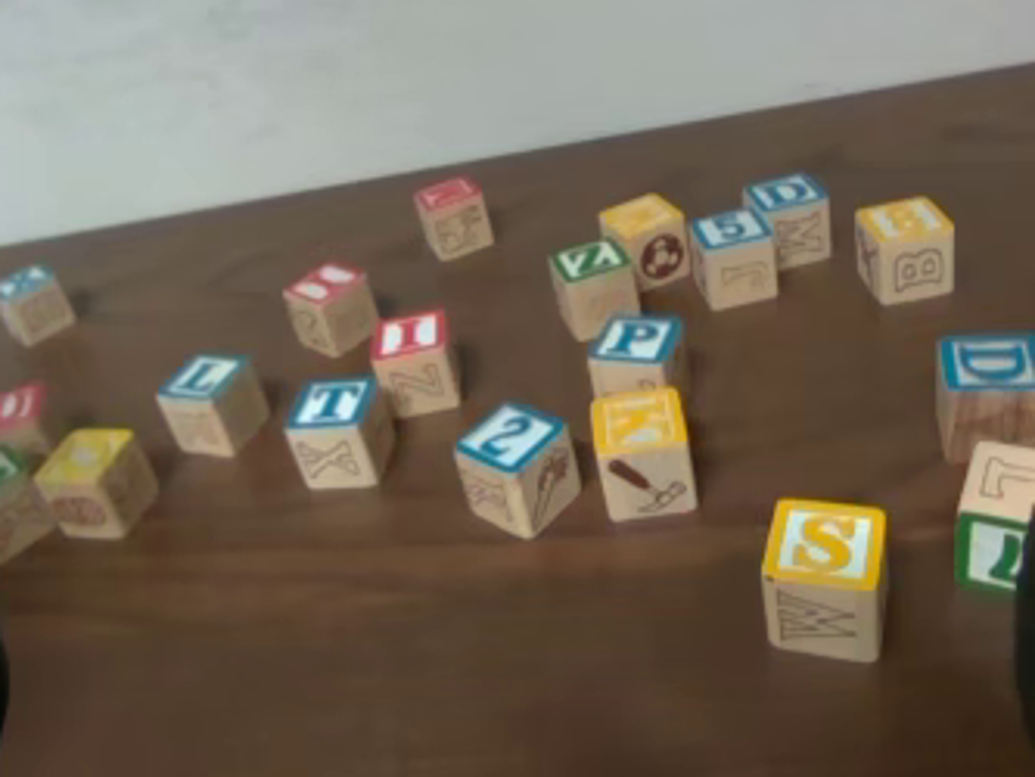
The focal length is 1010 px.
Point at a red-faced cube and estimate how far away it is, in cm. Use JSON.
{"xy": [414, 362], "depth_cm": 40.1}
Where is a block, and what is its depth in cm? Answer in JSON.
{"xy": [828, 536], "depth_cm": 27.4}
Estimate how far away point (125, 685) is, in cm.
32.4
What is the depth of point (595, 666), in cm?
29.2
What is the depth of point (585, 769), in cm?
26.5
